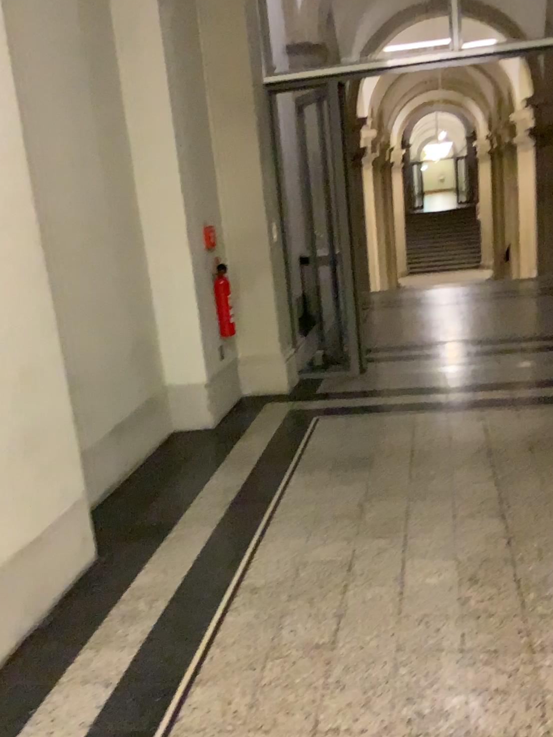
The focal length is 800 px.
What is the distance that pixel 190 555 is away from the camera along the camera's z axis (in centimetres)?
329

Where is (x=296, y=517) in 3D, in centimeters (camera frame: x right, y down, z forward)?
(9, 67, 359)

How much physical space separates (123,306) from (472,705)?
3.18 meters

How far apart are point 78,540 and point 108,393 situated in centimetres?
126

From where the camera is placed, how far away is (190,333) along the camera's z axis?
5.01 m

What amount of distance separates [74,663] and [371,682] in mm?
958

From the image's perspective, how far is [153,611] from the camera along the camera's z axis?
285cm

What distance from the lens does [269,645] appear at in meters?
2.56

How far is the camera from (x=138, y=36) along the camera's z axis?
15.5 feet

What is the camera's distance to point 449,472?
394 centimetres

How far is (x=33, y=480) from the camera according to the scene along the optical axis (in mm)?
2932

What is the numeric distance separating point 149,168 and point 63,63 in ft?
3.06

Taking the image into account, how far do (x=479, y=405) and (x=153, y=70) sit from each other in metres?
2.82

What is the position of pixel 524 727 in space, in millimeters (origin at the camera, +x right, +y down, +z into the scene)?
(648, 936, 2049)

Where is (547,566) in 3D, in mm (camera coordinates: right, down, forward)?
(996, 727, 2902)

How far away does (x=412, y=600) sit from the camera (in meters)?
2.76

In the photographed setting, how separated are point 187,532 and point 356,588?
3.09ft

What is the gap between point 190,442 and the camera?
16.2ft
